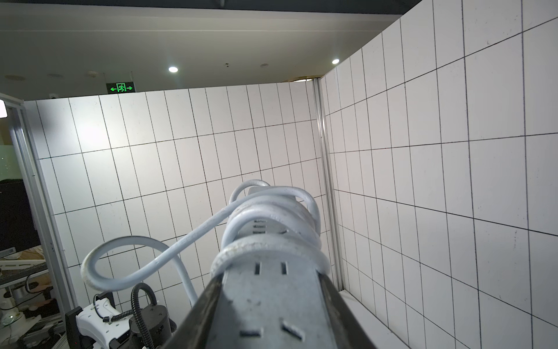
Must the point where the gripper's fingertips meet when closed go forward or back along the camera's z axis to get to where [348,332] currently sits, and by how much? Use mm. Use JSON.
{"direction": "back", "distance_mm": 30}

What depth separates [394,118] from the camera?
22.28 inches

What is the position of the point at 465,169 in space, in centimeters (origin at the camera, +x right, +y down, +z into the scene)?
(42.7, -1.0, 42.6)

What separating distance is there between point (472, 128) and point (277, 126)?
58.9 centimetres

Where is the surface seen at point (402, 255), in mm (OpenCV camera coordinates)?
(416, 237, 613)

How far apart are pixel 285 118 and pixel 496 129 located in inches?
24.19

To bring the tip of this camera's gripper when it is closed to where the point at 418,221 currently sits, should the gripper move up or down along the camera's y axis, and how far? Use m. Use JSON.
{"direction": "down", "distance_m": 0.072}

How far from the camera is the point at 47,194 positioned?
60.2 cm

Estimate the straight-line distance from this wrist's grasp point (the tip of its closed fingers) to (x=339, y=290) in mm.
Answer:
1023

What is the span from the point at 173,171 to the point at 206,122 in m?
0.21

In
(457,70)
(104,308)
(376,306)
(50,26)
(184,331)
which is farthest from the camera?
(50,26)

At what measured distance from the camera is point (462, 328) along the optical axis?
1.588 feet

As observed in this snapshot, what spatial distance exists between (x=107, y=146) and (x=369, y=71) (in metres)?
0.88

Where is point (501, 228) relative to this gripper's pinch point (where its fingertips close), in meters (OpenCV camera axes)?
(0.458, 0.049, 0.292)

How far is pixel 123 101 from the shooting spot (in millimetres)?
654

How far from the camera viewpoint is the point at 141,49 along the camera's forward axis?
6.804 feet

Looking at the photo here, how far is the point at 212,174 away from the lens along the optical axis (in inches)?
29.86

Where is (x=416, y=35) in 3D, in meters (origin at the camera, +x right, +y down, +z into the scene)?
(0.355, -0.315, 0.475)

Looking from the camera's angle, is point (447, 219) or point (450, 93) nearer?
point (450, 93)

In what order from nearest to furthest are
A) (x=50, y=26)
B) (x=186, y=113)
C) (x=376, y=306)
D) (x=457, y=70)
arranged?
(x=457, y=70), (x=186, y=113), (x=376, y=306), (x=50, y=26)

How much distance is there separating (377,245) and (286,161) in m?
0.46

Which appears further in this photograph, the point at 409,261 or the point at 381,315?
the point at 381,315

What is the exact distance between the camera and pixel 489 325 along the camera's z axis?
0.43m

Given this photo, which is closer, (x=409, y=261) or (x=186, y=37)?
(x=409, y=261)

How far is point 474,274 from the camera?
1.455ft

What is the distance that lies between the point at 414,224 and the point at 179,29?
2354 millimetres

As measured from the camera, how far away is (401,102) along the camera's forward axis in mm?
537
